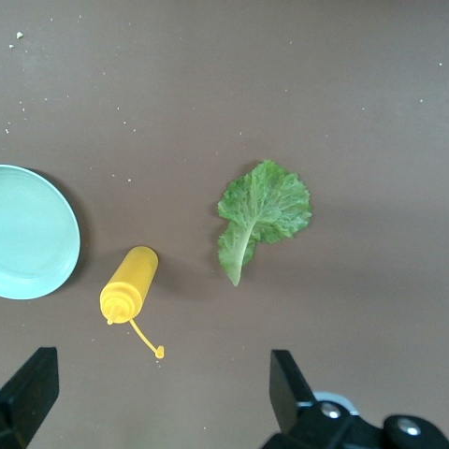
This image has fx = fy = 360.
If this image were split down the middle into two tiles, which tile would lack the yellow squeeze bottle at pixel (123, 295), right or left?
right

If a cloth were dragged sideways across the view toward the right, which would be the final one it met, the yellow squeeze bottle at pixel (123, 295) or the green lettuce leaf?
the green lettuce leaf

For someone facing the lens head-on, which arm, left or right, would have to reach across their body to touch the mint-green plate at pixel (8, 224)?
left

